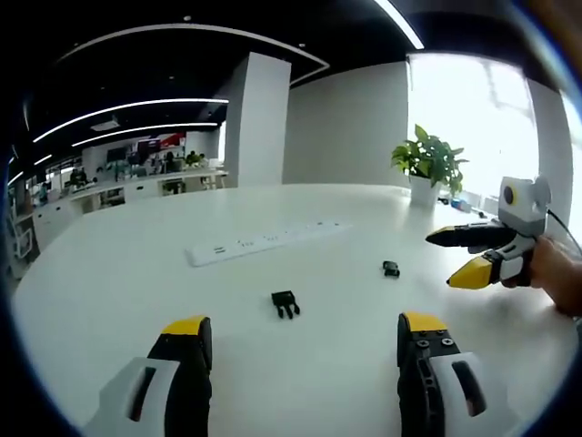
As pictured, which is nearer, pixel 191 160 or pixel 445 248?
pixel 445 248

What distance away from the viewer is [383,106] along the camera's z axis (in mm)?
1867

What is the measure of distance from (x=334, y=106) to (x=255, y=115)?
1.14 m

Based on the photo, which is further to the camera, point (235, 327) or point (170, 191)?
point (170, 191)

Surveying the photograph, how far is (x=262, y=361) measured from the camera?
0.11m

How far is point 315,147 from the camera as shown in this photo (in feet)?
9.03

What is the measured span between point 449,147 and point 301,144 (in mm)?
2611

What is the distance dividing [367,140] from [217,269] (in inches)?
96.28

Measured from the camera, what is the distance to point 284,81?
6.525ft

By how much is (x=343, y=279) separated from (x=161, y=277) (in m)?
0.21

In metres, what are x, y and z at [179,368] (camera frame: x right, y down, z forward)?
(-0.047, 0.055, 0.049)

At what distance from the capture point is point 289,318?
0.488 ft

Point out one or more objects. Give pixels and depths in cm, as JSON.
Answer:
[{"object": "white power strip", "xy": [264, 241], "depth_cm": 29.2}, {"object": "potted plant", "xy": [427, 159], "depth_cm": 63.5}, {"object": "white table", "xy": [136, 273], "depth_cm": 17.0}]

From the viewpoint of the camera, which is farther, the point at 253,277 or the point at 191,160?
the point at 191,160

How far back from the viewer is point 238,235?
0.31m

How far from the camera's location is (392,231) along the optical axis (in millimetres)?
373

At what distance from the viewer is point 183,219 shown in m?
0.36

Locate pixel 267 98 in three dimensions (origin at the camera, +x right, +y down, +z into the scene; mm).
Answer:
(-402, -1622, 1993)
